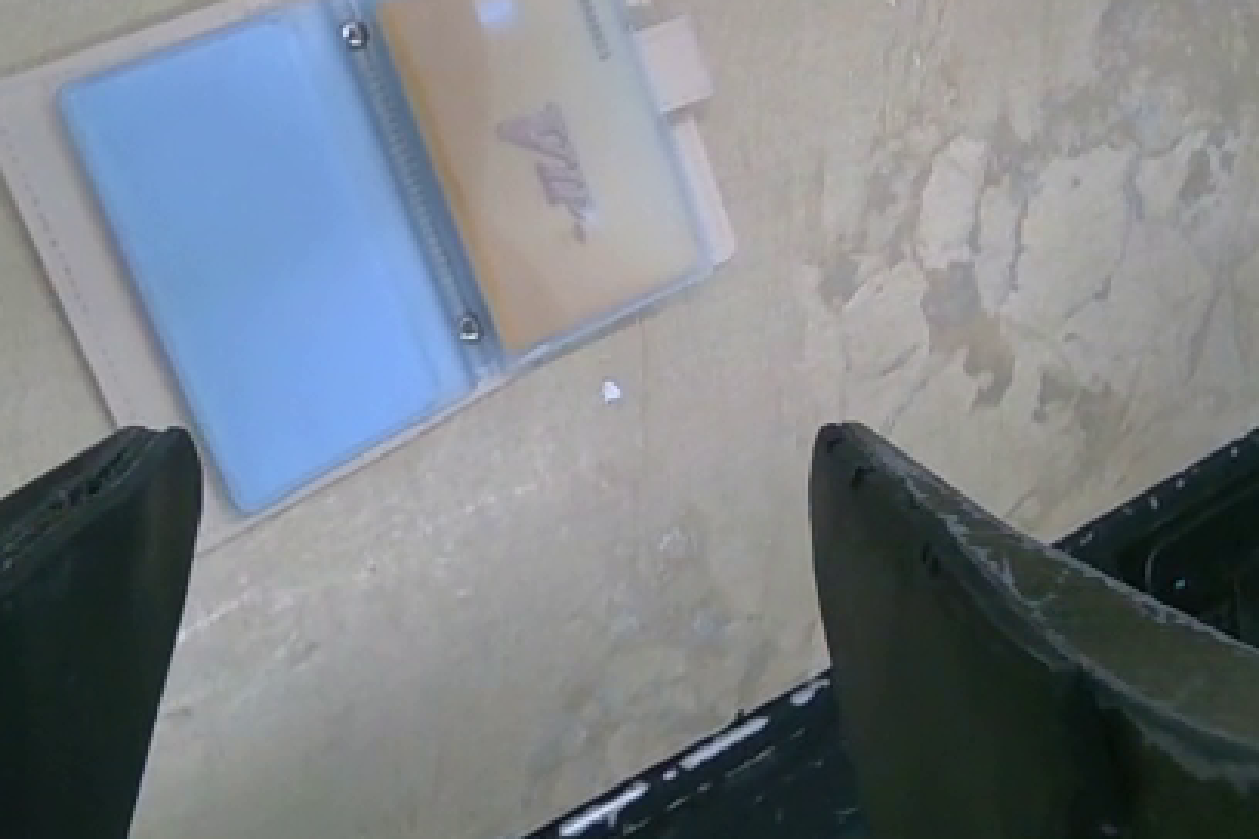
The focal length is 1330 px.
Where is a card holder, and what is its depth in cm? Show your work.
Location: (362, 180)
Opposite edges: (71, 327), (695, 46)
Size in the image = √((695 − 71)² + (327 − 46)²) = 684 px
Physical size ≈ 15.7 cm
Distance = focal length × physical size / size in the image = 1330 × 15.7 / 684 = 30.5 cm
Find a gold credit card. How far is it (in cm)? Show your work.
Location: (507, 35)
Opposite edges: (439, 179), (649, 98)
Size in the image = √((649 − 439)² + (179 − 98)²) = 225 px
Physical size ≈ 5.3 cm
Distance = focal length × physical size / size in the image = 1330 × 5.3 / 225 = 31.3 cm
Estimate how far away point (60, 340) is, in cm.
26.5
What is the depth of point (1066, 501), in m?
0.42
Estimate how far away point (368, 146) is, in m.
0.29
